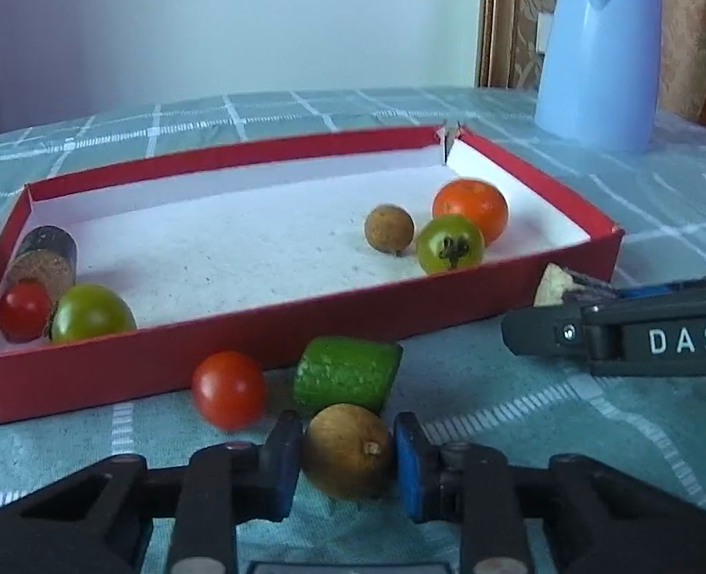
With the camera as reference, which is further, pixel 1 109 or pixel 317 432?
pixel 1 109

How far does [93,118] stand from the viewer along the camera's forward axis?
1.895ft

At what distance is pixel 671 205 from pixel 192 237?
377 mm

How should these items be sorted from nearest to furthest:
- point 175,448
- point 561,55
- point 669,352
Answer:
point 669,352, point 175,448, point 561,55

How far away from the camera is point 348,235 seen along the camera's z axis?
0.976 feet

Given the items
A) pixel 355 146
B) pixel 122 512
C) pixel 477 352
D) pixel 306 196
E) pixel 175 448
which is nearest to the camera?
pixel 122 512

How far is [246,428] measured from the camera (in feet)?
0.565

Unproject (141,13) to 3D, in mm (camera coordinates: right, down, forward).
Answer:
(-486, -634, 1000)

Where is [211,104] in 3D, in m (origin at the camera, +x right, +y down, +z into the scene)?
(-0.177, -0.228, 0.602)

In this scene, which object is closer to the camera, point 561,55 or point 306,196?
point 306,196

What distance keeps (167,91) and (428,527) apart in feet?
3.934

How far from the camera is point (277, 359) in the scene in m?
0.196

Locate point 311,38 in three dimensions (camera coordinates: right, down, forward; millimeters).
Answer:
(-93, -563, 1072)

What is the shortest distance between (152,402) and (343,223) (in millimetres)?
168

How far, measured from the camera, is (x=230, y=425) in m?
0.167

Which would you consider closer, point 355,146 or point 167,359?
point 167,359

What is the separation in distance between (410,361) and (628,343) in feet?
0.314

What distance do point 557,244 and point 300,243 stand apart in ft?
0.510

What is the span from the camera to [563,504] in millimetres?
81

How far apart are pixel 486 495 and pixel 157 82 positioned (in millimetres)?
1238

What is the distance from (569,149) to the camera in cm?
49.3

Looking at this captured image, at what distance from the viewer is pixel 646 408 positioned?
17.9 cm

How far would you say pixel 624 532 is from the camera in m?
0.063
